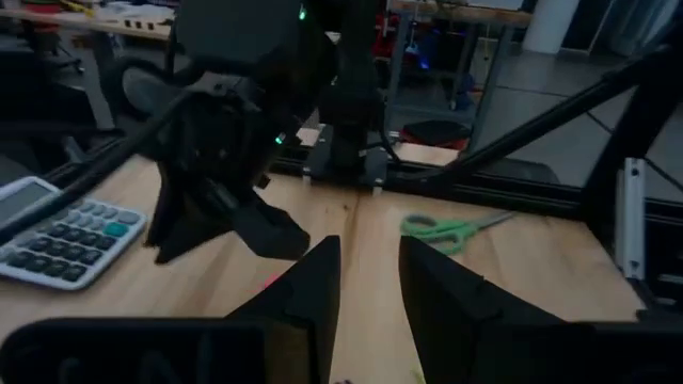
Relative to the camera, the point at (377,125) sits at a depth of 0.487 m.
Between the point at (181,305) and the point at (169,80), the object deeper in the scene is the point at (181,305).
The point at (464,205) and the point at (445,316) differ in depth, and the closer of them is the point at (445,316).
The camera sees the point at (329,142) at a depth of 0.573 m.
